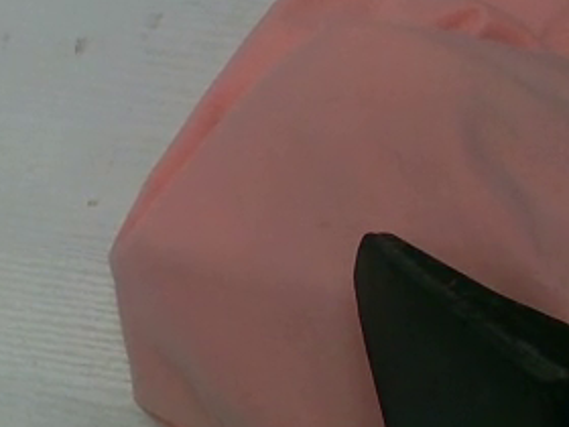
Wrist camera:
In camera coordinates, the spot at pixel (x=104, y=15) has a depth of 29 cm.
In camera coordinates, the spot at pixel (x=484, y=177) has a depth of 20 cm.
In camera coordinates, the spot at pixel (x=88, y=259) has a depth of 27 cm.
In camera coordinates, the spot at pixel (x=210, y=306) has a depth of 20 cm.
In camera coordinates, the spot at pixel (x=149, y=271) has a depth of 21 cm.
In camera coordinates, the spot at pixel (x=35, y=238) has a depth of 27 cm.
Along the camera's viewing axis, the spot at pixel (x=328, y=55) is 22 cm out.
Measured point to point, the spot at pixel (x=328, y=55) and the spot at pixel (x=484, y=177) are 5 cm apart.
